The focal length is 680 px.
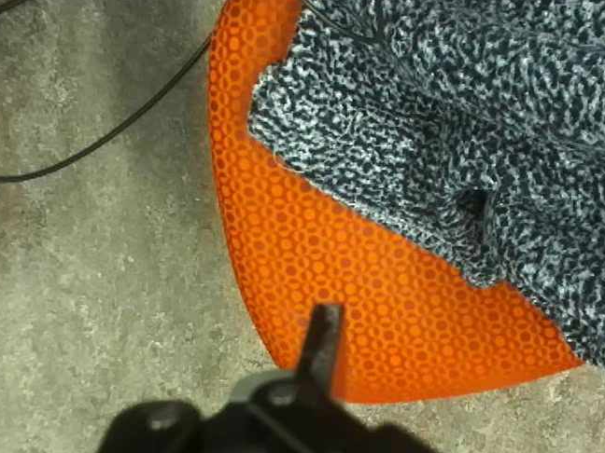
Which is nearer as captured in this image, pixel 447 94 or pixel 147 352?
pixel 447 94

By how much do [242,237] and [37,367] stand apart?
74.6 centimetres

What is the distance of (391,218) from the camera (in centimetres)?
72.3

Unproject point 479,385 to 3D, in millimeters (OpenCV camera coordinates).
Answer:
(207, 187, 781)

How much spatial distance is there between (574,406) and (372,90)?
105.6 centimetres

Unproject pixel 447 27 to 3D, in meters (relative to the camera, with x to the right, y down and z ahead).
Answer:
(0.114, -0.156, 0.529)

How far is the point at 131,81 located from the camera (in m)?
1.188

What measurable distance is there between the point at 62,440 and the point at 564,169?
114.7 centimetres

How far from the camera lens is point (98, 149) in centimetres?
121.6

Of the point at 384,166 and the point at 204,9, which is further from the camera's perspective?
the point at 204,9

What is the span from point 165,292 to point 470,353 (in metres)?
0.697

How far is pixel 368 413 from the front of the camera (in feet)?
4.593

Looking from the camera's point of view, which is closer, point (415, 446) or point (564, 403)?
point (415, 446)

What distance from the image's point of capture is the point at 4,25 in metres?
1.161

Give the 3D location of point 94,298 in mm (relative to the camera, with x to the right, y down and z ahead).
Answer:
(-369, 131, 1296)

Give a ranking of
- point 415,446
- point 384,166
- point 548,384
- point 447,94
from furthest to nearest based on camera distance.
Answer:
point 548,384
point 384,166
point 447,94
point 415,446

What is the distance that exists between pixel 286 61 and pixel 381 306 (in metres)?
0.289

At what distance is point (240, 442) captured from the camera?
11.3 centimetres

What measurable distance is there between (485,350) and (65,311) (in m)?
0.829

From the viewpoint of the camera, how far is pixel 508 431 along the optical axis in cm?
142.9

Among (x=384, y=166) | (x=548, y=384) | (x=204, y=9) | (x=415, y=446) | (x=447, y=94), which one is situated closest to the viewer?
(x=415, y=446)

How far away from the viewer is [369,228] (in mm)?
748

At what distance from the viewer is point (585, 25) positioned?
53.4cm
